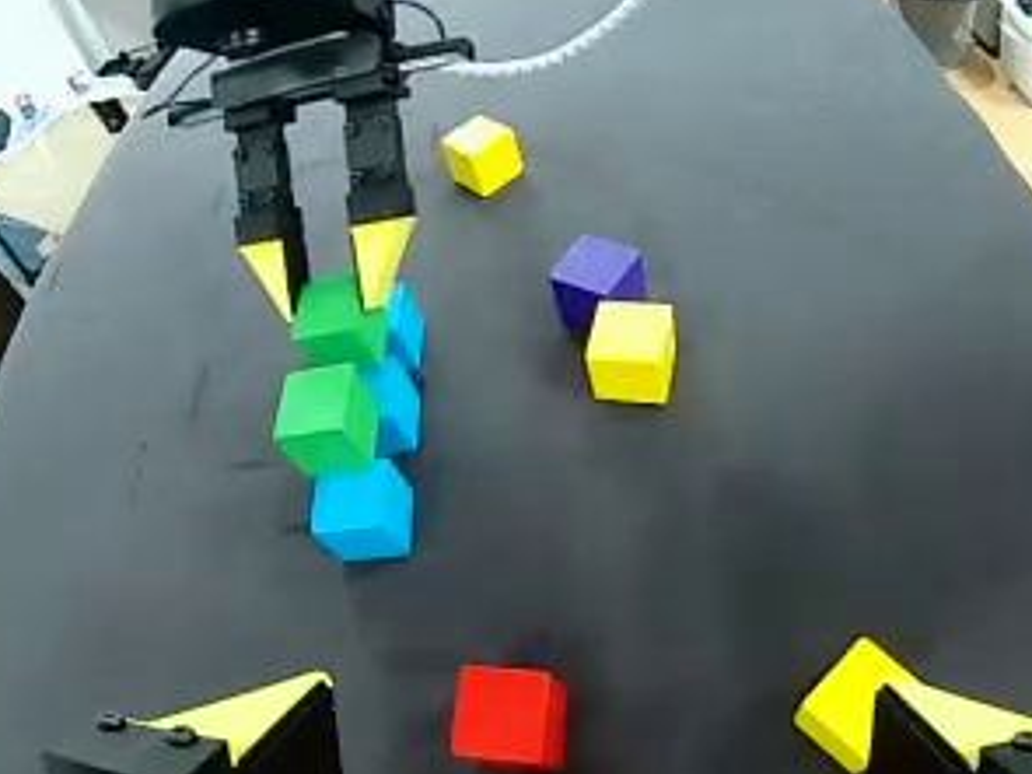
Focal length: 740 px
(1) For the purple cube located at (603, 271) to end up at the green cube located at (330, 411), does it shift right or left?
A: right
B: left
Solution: B
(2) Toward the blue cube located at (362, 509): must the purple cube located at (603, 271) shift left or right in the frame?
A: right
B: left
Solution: B
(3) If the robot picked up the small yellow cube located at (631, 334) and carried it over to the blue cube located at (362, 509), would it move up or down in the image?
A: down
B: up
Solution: A
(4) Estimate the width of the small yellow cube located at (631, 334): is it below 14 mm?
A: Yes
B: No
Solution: B
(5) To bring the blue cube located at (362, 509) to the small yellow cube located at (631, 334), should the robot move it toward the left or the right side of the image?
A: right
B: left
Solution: A
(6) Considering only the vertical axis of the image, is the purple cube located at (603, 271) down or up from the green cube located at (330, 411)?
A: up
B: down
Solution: A
